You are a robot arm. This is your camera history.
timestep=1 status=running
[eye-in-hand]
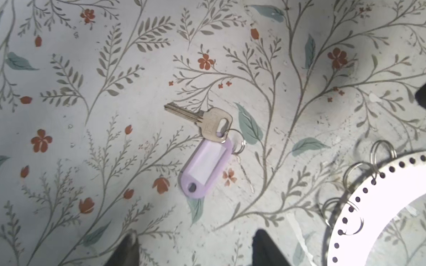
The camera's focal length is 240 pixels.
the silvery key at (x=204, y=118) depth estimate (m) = 0.184
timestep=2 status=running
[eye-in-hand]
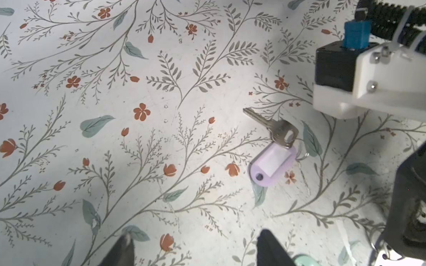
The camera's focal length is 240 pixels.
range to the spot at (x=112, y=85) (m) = 0.237
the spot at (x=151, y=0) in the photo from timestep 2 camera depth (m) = 0.273
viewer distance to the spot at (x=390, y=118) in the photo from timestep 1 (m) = 0.191
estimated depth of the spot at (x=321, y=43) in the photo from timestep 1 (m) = 0.199
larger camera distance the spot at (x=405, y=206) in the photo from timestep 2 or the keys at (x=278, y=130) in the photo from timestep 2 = keys at (x=278, y=130) in the photo from timestep 2
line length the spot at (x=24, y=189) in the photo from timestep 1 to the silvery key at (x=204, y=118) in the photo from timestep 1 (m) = 0.144
